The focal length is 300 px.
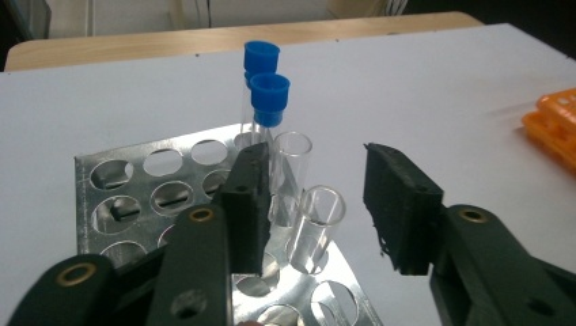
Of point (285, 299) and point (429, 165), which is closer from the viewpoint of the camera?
point (285, 299)

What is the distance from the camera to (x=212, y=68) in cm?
33.6

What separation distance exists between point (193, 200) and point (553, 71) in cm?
57.5

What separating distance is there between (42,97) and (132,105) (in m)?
0.079

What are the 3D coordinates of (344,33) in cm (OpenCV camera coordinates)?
(9.4, -21.7, 49.1)

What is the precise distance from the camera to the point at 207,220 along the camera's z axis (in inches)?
2.76

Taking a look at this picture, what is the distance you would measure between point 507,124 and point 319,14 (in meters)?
2.026

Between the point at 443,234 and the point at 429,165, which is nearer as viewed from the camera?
the point at 443,234

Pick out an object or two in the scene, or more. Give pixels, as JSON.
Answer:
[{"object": "uncapped clear tube", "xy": [314, 228]}]

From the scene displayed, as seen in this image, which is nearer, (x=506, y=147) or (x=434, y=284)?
(x=434, y=284)

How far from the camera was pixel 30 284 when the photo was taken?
17.0 centimetres

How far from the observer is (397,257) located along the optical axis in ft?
0.265

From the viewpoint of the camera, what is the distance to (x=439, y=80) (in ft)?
1.281

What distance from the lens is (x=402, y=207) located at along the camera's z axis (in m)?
0.078

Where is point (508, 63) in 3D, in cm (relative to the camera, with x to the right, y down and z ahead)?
(34.2, -15.5, 45.2)

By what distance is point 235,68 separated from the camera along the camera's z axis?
343 millimetres

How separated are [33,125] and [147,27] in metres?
1.794

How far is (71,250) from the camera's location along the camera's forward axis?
0.604ft
